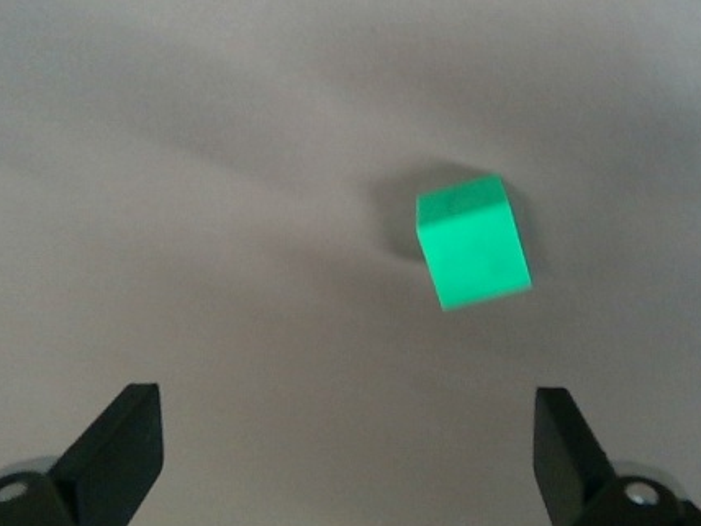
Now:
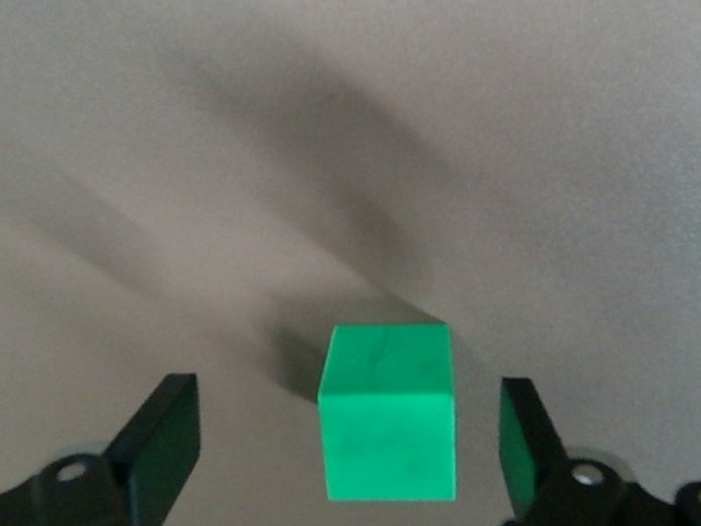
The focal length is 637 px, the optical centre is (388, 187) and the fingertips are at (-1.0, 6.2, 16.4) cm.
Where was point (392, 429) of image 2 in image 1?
[473, 242]
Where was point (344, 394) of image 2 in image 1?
[435, 222]
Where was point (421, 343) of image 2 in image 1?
[482, 187]
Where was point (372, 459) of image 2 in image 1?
[464, 265]
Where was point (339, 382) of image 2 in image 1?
[429, 217]
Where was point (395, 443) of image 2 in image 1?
[477, 249]
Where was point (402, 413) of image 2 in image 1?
[478, 228]
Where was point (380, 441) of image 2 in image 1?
[467, 250]
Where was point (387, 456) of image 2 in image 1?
[474, 260]
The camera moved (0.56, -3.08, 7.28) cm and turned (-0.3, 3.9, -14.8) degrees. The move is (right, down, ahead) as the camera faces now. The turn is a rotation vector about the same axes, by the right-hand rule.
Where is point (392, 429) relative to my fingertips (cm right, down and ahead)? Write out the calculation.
In image 1: (473, 242)
Lens distortion: small
Without the rotation = (473, 242) rotated by (0.3, -3.9, 14.8) degrees = (413, 253)
Shift in y = 253 - 429 = -176 px
Pixels from centre = 253 - 187 = 66 px
Depth = (focal length * move down - pixels from centre * move ahead) / shift = (637 * (-3.08) - 66 * 7.28) / (-176) = (-1961.96 - 480.48) / (-176) = -2442.44 / (-176) = 13.9 cm
Right of the camera = (x - centre x) * depth / focal length = (392 - 388) * 13.9 / 637 = 0.1 cm
Down from the camera = (y - centre y) * depth / focal length = (429 - 187) * 13.9 / 637 = 5.3 cm
From the fingertips = (right, down, depth) - fingertips = (0.1, 5.3, 13.9) - (-1.0, 6.2, 16.4) = (1.1, -0.9, -2.5) cm
Between the fingers? maybe
